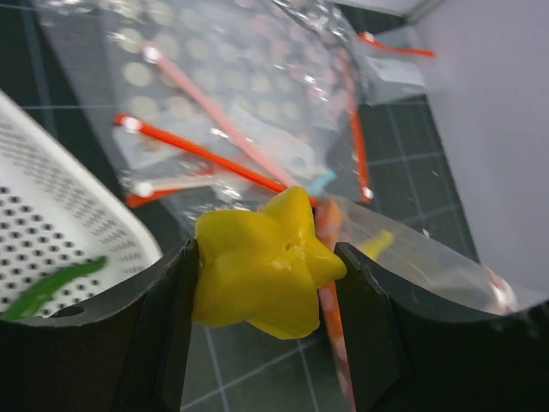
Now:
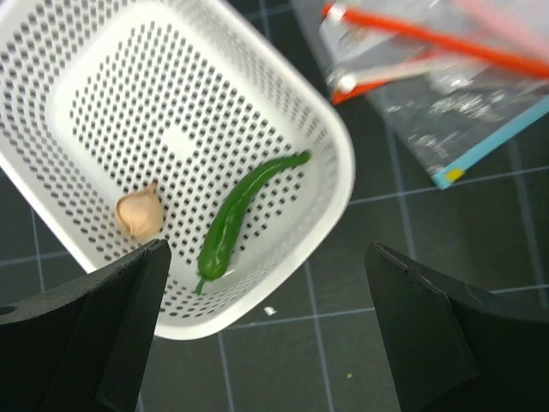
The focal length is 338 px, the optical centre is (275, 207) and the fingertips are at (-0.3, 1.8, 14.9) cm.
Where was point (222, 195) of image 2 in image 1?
out of view
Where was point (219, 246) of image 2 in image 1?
out of view
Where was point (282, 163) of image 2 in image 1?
[72, 272]
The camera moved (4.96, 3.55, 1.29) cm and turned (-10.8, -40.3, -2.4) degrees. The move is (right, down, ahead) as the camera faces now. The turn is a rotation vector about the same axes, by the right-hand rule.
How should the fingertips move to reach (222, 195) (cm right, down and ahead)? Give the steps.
Same point in image 1: out of view, so can't triangulate
Depth by eye ≈ 35.3 cm
Right of the camera = (x − centre x) × depth / focal length = (222 − 275) × 35.3 / 338 = -5.5 cm
Down from the camera = (y − centre y) × depth / focal length = (195 − 207) × 35.3 / 338 = -1.3 cm
Offset = (right, down, depth) − fingertips = (-5.5, -1.3, 35.3) − (-0.3, 1.8, 14.9) = (-5.2, -3.1, 20.4) cm
Between the fingers? no
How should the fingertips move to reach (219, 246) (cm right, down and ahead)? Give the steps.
Same point in image 1: out of view, so can't triangulate
Depth by eye ≈ 32.2 cm
Right of the camera = (x − centre x) × depth / focal length = (219 − 275) × 32.2 / 338 = -5.3 cm
Down from the camera = (y − centre y) × depth / focal length = (246 − 207) × 32.2 / 338 = 3.7 cm
Offset = (right, down, depth) − fingertips = (-5.3, 3.7, 32.2) − (-0.3, 1.8, 14.9) = (-5.0, 1.9, 17.3) cm
Between the fingers? no
